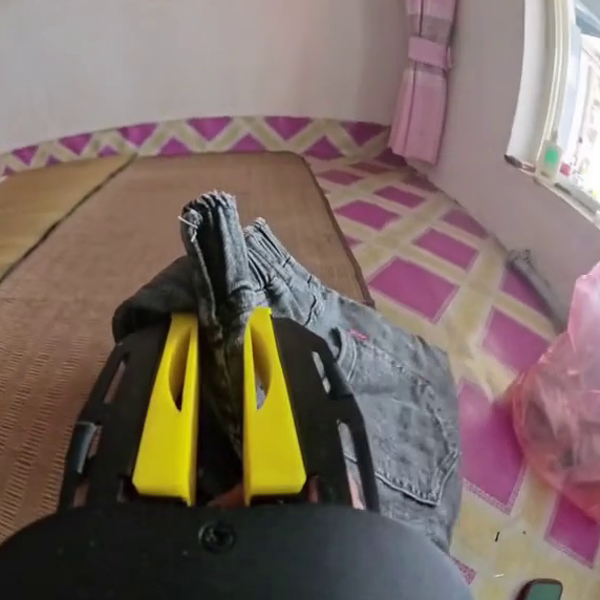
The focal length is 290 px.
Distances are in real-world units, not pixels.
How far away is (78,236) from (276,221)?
74.2 cm

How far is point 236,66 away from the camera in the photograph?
58.08 inches

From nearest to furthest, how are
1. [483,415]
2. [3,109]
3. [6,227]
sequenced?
1. [483,415]
2. [6,227]
3. [3,109]

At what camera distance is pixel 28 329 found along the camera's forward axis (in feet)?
1.771

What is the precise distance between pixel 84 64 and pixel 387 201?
2071 millimetres

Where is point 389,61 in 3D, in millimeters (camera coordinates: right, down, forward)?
(665, -1498, 1552)

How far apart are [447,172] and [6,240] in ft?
7.381

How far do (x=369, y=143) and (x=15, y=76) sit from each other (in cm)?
261.8

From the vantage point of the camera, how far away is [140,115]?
154.5 cm

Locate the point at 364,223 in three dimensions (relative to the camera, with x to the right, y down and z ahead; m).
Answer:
(0.250, -0.283, 1.115)

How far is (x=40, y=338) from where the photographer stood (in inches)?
21.00

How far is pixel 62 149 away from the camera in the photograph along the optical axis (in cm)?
153.4

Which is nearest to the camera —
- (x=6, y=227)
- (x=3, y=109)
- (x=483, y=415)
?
(x=483, y=415)

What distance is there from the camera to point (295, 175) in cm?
145.5

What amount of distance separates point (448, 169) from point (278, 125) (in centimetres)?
106.2

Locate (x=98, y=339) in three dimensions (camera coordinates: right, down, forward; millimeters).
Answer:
(-460, 91, 575)

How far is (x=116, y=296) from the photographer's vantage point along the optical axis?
27.07 inches

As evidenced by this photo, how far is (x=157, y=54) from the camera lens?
4.371 feet

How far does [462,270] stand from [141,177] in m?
1.512

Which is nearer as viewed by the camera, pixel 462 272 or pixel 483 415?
pixel 483 415

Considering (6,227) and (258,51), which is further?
(258,51)

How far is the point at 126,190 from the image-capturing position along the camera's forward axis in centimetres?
119.3

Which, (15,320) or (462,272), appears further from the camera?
(462,272)
